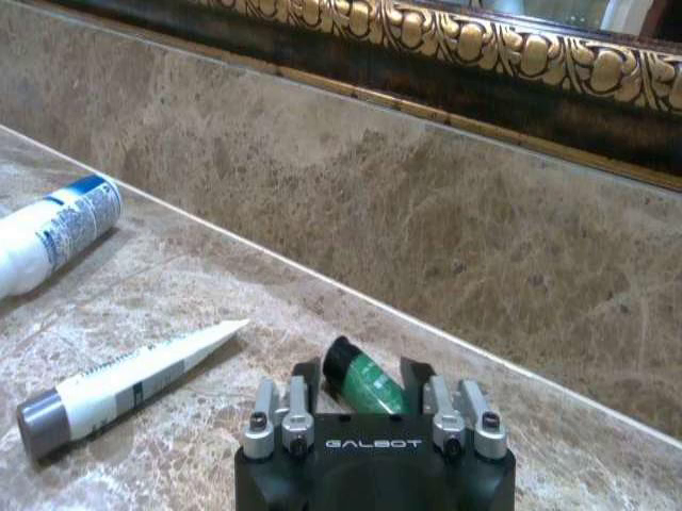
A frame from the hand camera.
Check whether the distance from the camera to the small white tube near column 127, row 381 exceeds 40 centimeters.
No.

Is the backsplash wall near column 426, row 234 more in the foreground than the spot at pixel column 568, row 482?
No.

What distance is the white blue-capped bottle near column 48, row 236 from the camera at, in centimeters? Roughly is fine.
24 centimeters.

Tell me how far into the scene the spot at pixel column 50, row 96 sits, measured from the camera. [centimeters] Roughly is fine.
42 centimeters.

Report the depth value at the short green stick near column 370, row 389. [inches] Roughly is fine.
8 inches.

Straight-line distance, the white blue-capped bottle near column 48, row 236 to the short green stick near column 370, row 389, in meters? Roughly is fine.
0.24 meters.

